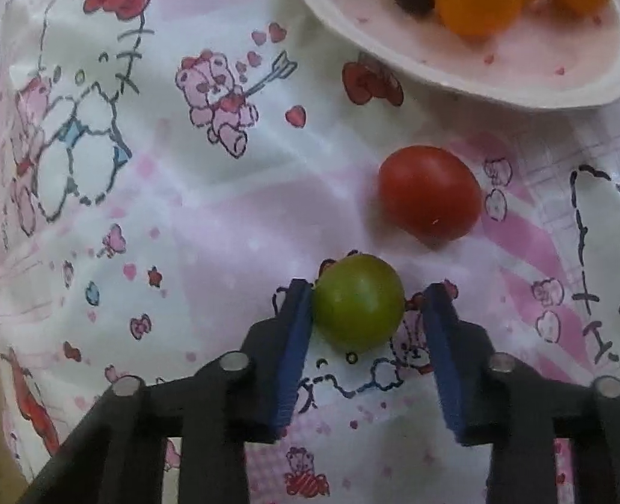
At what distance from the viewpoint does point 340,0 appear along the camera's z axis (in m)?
0.143

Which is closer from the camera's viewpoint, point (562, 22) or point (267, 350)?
point (267, 350)

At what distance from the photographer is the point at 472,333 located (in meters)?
0.090

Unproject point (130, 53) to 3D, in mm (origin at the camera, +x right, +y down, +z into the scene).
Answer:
(-86, -85, 136)

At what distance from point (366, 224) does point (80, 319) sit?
0.120m

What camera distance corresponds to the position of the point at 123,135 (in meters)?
0.139

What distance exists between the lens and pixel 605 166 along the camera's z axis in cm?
12.5

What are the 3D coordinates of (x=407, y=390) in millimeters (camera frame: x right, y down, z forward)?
(33, 51, 125)

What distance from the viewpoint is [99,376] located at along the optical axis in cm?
12.5

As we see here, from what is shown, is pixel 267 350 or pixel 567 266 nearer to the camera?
pixel 267 350

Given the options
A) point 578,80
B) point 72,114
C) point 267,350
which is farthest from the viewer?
point 72,114

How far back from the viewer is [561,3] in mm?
130

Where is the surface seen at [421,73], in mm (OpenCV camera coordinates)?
(37, -60, 110)

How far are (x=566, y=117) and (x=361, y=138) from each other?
0.096m

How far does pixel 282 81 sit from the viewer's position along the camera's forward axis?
14.2cm

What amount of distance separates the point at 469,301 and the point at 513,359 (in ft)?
0.188

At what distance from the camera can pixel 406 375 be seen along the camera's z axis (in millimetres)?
127

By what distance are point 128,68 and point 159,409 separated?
13.9 cm

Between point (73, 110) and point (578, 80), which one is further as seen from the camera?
point (73, 110)

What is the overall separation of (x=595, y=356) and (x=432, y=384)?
0.073 m

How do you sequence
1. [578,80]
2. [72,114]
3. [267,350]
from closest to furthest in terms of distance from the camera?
[267,350]
[578,80]
[72,114]

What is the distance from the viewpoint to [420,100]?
0.463 feet

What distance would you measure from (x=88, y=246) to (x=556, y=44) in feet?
0.770
